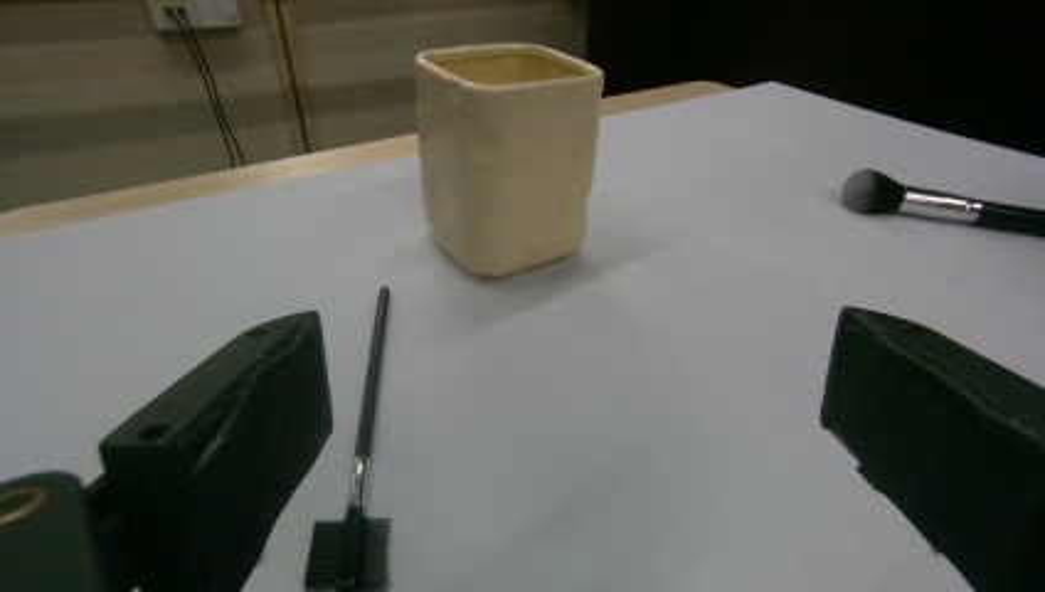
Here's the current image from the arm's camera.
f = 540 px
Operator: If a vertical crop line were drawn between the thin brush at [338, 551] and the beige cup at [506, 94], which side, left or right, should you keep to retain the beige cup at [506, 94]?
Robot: right
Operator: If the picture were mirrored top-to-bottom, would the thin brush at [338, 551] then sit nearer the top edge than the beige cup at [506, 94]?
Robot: yes
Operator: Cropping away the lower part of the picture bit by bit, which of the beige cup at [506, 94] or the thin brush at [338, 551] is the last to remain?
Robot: the beige cup
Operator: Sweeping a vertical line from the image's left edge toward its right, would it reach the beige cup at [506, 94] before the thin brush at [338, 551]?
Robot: no
